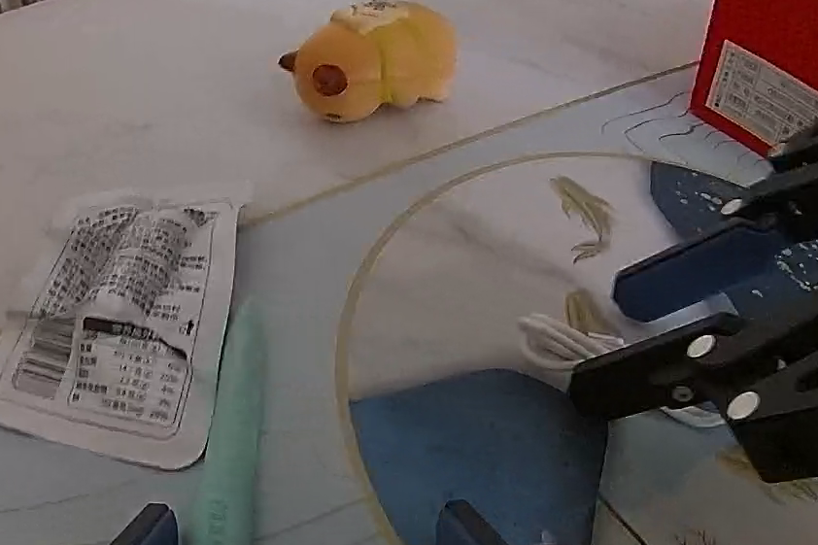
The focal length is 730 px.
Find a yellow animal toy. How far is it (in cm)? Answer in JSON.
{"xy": [379, 64], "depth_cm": 27.1}
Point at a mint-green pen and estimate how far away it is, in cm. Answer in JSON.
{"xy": [228, 457], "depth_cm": 17.7}
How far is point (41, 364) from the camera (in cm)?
19.2
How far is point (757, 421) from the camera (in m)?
0.11
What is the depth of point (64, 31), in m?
0.38
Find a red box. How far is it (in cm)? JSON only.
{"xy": [801, 67], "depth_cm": 25.3}
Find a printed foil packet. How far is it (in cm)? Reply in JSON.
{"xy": [121, 331], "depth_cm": 19.3}
